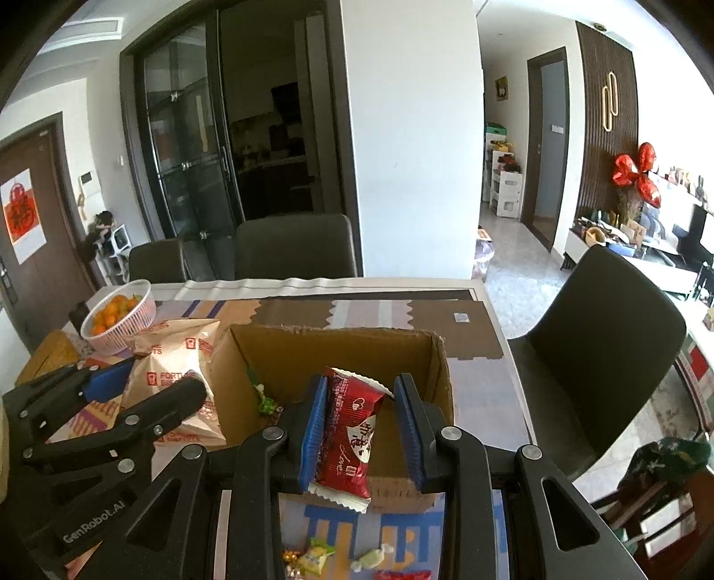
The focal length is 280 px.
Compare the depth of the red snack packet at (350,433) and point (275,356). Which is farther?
Point (275,356)
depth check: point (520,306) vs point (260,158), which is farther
Point (260,158)
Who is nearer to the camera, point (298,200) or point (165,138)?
Point (165,138)
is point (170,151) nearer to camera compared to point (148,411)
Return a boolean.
False
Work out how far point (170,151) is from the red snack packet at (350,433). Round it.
7 ft
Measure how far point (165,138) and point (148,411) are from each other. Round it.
7 ft
